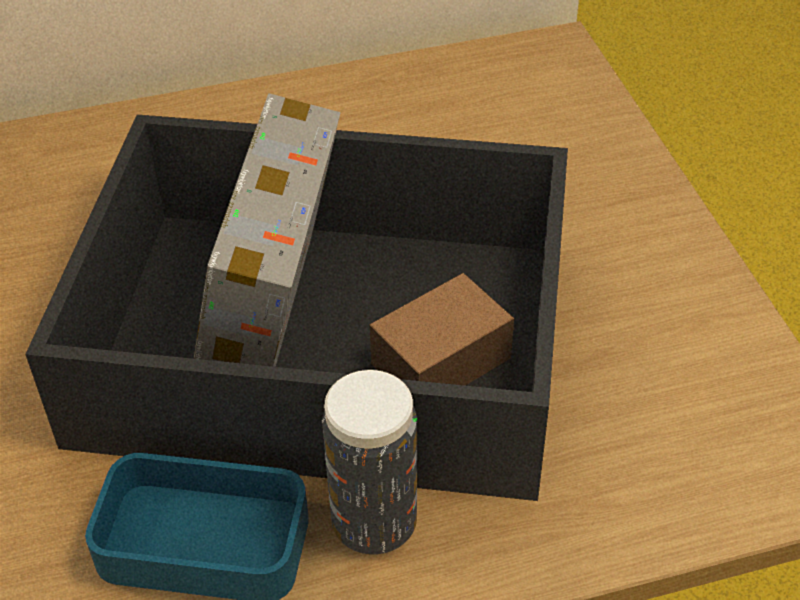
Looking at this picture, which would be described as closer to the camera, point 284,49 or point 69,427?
point 69,427

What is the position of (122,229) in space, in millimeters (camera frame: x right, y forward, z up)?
(-248, 1107, 63)

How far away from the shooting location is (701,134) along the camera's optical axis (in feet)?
9.02

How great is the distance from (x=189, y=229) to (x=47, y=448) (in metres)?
0.28

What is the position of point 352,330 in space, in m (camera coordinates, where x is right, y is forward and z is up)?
(-0.043, 1.120, -0.028)

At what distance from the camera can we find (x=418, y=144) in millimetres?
1117

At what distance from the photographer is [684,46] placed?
298.3 centimetres

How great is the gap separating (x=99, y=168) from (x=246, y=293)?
16.30 inches

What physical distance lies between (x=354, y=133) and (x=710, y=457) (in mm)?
424

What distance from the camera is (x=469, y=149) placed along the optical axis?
1113mm

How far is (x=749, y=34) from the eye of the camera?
3014 mm

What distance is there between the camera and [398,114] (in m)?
1.34

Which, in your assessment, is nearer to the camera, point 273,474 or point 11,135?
point 273,474

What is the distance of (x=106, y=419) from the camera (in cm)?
99.5

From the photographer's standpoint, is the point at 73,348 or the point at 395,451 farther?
the point at 73,348

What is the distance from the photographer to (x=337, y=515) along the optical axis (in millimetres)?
938

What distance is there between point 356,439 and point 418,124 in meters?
0.56

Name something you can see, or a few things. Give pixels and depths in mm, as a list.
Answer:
- tray (199, 527): 976 mm
- jar (371, 461): 867 mm
